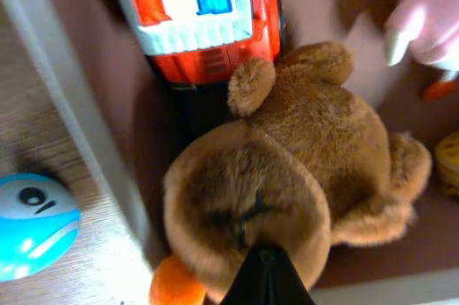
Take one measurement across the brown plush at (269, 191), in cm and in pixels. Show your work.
Physical span: about 9.1 cm
Endpoints: (185, 260), (372, 109)
Span in pixels = sqrt((372 - 185)^2 + (260 - 109)^2) = 240 px
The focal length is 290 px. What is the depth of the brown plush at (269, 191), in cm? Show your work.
Depth = focal length * physical span / span in pixels = 290 * 9.1 / 240 = 11.0 cm
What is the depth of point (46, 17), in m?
0.074
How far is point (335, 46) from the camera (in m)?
0.125
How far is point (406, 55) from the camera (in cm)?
15.8
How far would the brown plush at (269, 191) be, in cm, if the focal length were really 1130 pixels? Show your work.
Depth = focal length * physical span / span in pixels = 1130 * 9.1 / 240 = 42.8 cm
